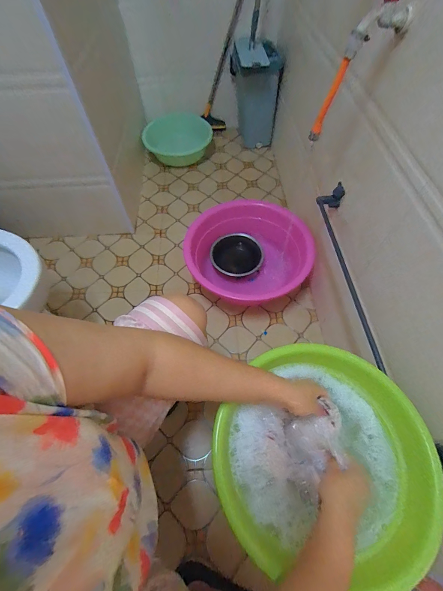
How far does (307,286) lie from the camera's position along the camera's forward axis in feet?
3.334

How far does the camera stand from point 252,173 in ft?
4.328

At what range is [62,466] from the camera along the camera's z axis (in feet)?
0.768

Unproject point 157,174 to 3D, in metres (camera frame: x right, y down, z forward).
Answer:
(-0.323, -0.614, 1.343)

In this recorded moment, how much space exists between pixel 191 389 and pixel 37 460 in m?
0.203

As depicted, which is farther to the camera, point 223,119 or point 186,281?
point 223,119

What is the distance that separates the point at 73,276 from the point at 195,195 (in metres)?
0.647

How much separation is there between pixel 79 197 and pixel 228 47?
87.3 cm

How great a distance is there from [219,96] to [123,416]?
148.3cm

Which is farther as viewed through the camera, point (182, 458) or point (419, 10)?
point (182, 458)

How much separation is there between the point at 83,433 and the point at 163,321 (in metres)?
0.201

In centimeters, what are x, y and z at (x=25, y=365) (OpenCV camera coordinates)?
(-16.0, 5.7, 21.6)

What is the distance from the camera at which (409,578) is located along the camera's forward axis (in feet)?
1.125

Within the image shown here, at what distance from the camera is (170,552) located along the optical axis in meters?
0.637

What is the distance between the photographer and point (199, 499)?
69.1 centimetres

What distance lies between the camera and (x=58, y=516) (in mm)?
230

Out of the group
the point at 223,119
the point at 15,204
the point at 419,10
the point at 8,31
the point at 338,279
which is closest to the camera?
the point at 419,10

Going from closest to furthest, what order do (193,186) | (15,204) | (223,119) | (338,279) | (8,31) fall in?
(8,31) < (338,279) < (15,204) < (193,186) < (223,119)

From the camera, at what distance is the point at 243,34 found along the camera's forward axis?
1056 millimetres

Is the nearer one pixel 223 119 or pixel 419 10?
pixel 419 10

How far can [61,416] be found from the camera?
25.3 cm

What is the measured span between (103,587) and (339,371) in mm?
448

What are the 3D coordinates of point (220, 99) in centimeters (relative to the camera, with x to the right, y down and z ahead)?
(-0.8, -98.7, 133.3)
